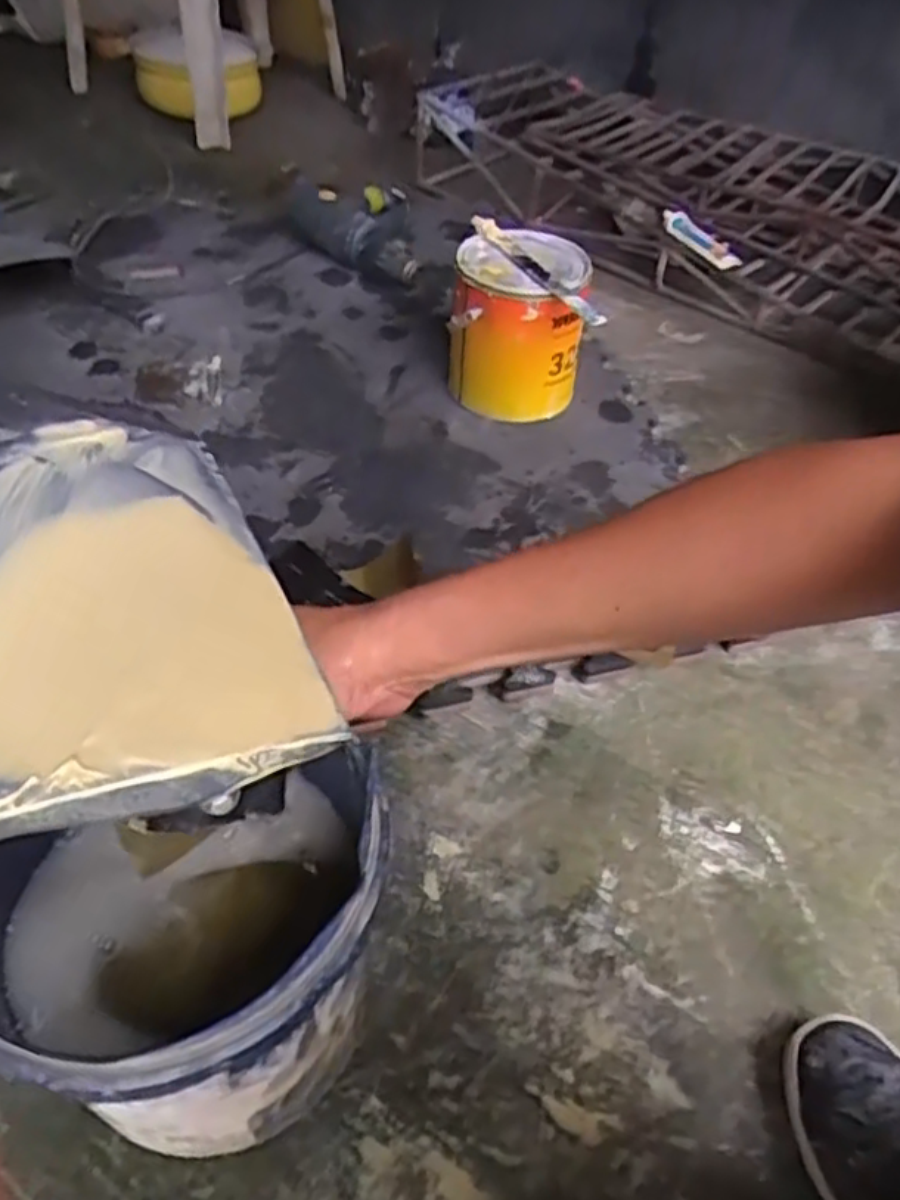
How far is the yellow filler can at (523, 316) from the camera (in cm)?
106.7
